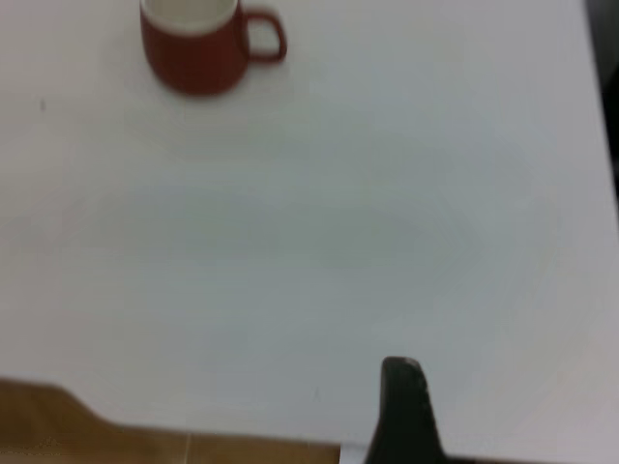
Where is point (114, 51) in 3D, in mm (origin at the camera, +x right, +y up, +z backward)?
(-176, 172, -551)

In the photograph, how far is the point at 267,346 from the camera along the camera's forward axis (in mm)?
446

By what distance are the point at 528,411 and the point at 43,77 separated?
1.620 feet

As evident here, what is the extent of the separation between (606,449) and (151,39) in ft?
1.535

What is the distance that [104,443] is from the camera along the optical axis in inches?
16.37

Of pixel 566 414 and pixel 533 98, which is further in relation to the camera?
pixel 533 98

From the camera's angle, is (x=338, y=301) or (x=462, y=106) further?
(x=462, y=106)

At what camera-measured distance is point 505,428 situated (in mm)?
430

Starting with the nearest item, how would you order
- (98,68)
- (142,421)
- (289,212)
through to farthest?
(142,421), (289,212), (98,68)

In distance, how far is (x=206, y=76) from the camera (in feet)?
1.655

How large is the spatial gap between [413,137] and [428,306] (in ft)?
0.514

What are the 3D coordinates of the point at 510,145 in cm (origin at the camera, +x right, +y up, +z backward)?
(18.3, 8.1, -52.6)

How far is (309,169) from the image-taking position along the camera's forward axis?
50.8 cm

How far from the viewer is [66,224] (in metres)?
0.479

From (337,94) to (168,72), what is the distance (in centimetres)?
15.0

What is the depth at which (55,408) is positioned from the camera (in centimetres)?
42.3

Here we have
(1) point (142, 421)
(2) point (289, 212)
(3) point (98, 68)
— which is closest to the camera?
(1) point (142, 421)

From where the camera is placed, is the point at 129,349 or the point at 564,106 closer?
the point at 129,349

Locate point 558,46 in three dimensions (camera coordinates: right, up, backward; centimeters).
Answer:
(24.5, 18.4, -57.4)

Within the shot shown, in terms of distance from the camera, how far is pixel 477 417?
43.2 centimetres

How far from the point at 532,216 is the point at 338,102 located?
0.196 m

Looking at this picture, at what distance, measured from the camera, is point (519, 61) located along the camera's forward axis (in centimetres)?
56.4

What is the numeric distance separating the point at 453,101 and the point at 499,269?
0.542ft
